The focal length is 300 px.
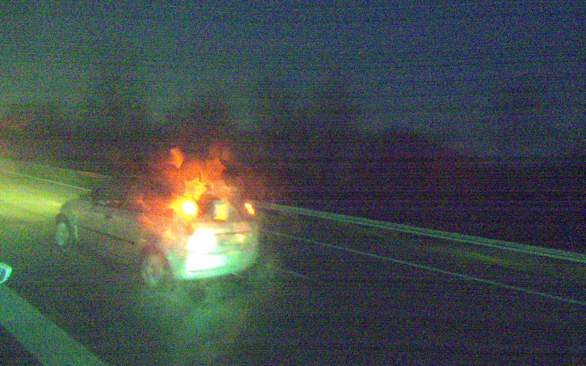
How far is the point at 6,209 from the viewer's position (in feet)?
26.0

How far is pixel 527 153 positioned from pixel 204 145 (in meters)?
24.1

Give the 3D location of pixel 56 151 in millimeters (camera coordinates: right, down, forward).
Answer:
(-30983, -4956, 39161)

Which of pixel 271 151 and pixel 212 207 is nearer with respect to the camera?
pixel 212 207

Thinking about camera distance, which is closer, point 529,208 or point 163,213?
point 163,213

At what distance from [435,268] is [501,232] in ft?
32.9

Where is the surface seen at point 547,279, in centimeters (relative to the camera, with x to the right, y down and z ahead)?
(745, 250, 888)

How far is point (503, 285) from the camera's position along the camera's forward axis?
7.12 metres

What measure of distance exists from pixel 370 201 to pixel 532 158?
354 inches

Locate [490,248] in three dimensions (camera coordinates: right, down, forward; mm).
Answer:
(7906, 2214, 12123)

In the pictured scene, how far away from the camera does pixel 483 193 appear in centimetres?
1844

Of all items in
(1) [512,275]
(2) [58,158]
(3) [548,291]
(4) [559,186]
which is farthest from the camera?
(2) [58,158]

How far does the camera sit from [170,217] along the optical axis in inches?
149

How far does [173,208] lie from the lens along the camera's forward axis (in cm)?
388

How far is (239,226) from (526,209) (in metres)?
17.2

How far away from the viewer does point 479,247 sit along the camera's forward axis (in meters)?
12.5

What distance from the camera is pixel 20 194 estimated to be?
11371 mm

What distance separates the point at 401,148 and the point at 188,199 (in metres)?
15.6

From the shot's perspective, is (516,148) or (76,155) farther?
(76,155)

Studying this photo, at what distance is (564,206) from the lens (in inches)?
586

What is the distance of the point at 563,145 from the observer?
19557 mm

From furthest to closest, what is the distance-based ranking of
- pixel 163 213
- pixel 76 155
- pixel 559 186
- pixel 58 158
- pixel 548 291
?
pixel 58 158 > pixel 76 155 > pixel 559 186 > pixel 548 291 > pixel 163 213

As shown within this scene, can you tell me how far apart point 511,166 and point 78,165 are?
42.3m
